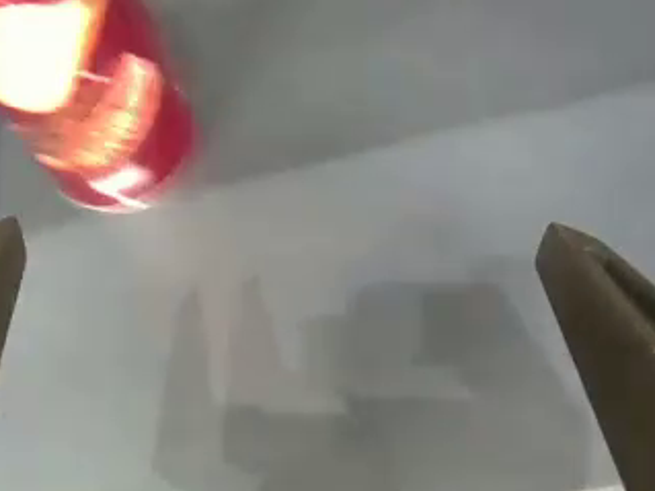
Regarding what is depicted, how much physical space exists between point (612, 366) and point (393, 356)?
118 millimetres

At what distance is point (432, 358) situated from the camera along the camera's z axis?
0.725 ft

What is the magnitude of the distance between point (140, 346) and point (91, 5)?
0.12 m

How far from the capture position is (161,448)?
214mm

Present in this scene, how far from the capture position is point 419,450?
20.6 cm

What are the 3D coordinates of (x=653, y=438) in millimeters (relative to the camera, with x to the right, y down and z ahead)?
(44, 27, 98)

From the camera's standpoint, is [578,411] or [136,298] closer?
[578,411]

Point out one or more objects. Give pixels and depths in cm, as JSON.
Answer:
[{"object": "maroon can", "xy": [42, 35], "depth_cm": 19.8}]

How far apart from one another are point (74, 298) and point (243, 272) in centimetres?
6.7

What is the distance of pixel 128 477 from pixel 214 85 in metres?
0.17

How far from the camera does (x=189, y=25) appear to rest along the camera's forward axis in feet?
1.03

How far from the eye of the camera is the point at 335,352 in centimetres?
22.5

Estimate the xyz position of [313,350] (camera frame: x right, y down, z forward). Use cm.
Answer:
(-0.5, 3.6, 22.7)

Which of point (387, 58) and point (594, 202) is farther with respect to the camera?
point (387, 58)

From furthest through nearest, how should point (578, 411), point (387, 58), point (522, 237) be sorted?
point (387, 58) > point (522, 237) > point (578, 411)

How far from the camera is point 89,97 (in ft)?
0.72

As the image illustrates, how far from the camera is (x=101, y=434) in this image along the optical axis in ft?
0.72

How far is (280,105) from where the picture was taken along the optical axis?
0.28 meters
